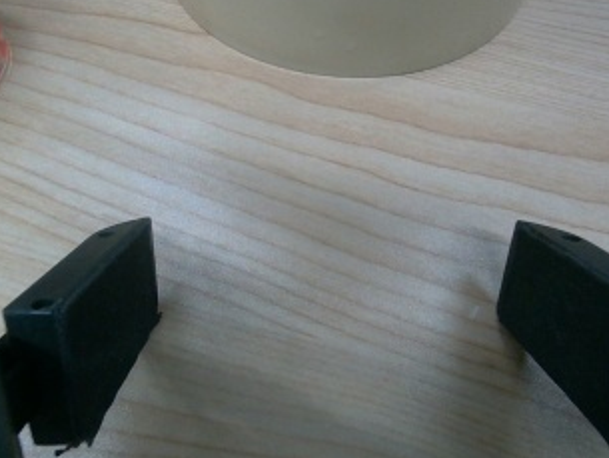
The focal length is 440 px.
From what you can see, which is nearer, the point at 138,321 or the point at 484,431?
the point at 138,321

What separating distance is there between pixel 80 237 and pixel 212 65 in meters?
0.08

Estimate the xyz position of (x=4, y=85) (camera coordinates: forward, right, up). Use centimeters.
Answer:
(15.2, -10.9, 5.2)

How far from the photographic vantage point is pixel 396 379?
0.12m

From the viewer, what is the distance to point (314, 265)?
0.423 ft

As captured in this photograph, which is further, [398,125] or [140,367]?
[398,125]

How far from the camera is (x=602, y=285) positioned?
74 millimetres

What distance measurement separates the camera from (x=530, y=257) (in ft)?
0.30

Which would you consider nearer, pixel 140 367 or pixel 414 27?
pixel 140 367

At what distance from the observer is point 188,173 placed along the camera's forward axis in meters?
0.14

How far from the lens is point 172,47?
0.16m

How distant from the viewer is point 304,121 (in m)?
0.15

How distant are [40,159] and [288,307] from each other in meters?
0.10

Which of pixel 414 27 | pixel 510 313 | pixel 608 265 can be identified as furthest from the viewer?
pixel 414 27

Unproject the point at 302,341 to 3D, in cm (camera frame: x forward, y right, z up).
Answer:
(12.0, -0.1, -3.1)

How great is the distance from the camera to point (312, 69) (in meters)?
0.15

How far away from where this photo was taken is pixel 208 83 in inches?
6.07

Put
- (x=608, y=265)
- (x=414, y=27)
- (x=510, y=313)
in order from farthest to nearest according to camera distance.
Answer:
(x=414, y=27), (x=510, y=313), (x=608, y=265)

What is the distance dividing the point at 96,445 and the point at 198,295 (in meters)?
0.05

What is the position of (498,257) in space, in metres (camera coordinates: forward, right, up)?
(0.131, 0.057, -0.008)

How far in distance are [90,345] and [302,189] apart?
0.272ft

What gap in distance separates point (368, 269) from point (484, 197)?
4.4cm

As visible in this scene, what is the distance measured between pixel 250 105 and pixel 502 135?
0.09 metres
